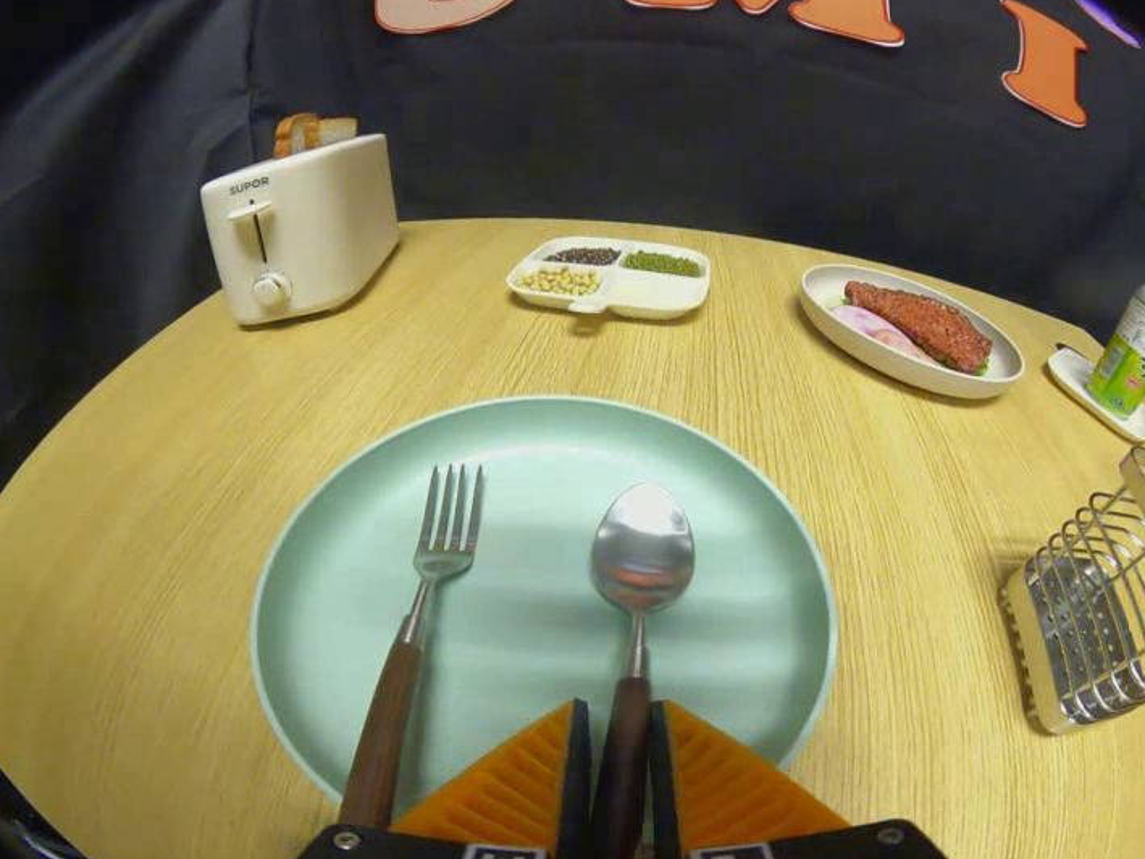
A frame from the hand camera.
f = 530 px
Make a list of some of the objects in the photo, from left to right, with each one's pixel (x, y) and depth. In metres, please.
white toaster: [299, 233]; 0.292 m
silver fork: [449, 530]; 0.200 m
white divided tray: [624, 293]; 0.365 m
mint green plate: [750, 646]; 0.171 m
white oval plate: [821, 288]; 0.401 m
red cooked meat: [940, 330]; 0.350 m

